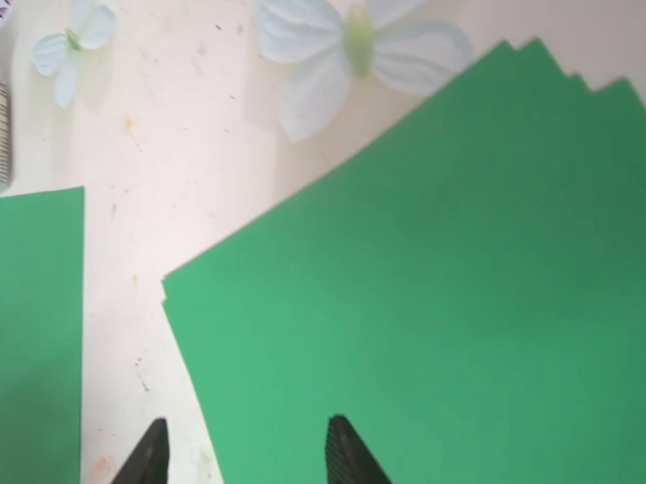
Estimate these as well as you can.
Question: how much deeper in the frame is the spot at (116, 284) than the spot at (576, 88)
A) 8.9 centimeters
B) 13.2 centimeters
Answer: A)

Question: what is distance of the spot at (281, 82) to the camera
A) 18.6 centimeters
B) 12.1 centimeters
Answer: A)

Question: Give me the depth of the spot at (96, 328).
A) 24.3 centimeters
B) 51.6 centimeters
Answer: A)

Question: I want to know how far the spot at (499, 72) is from the camera.
A) 29.6 centimeters
B) 4.0 centimeters
C) 7.8 centimeters
D) 15.3 centimeters
Answer: D)

